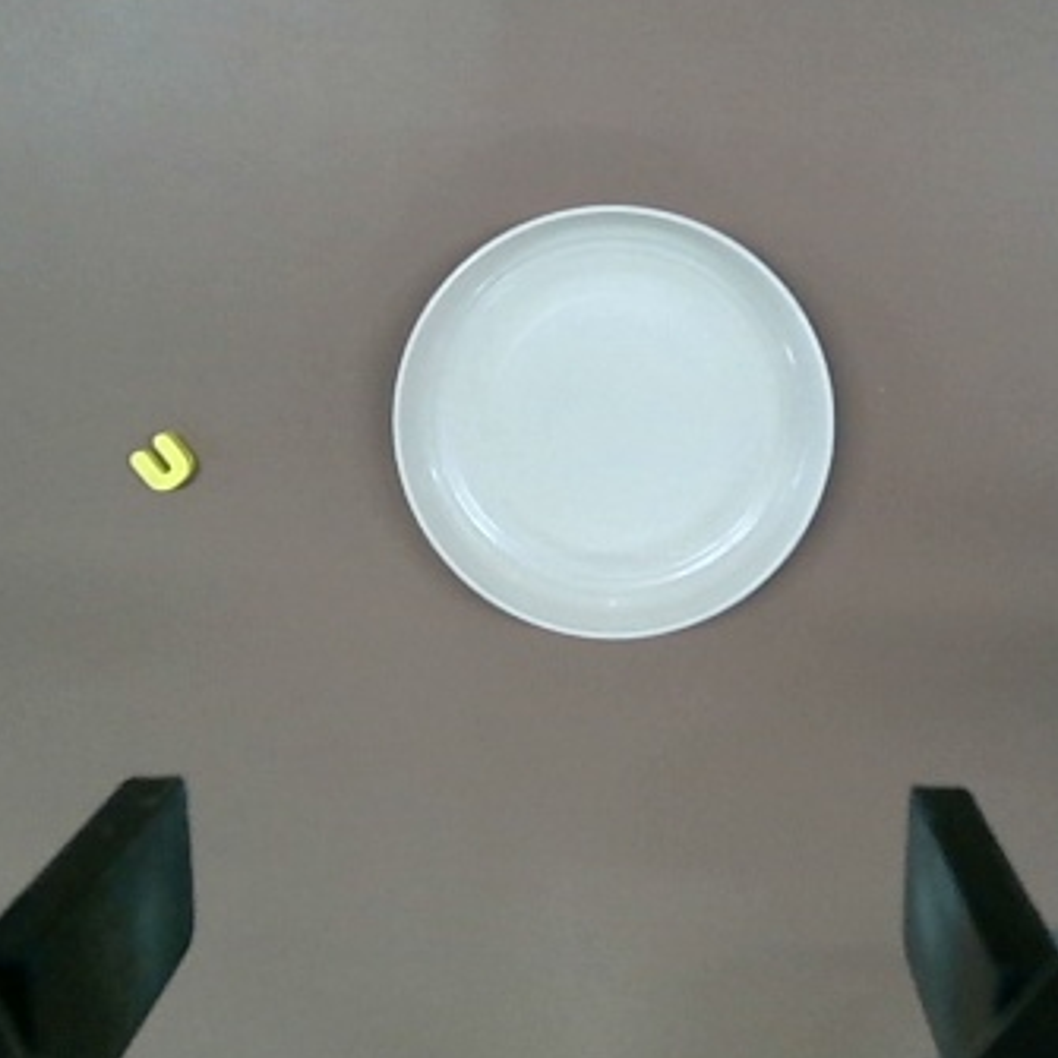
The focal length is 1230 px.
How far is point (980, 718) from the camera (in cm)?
59.2
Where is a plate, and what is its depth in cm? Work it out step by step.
Pixel: (614, 402)
Endpoints: (396, 421), (832, 421)
Apparent size = 832 − 396 = 436 px
Physical size ≈ 19.7 cm
Depth = focal length × physical size ÷ apparent size = 1230 × 19.7 ÷ 436 = 55.6 cm
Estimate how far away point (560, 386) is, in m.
0.569
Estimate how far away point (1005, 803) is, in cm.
59.8
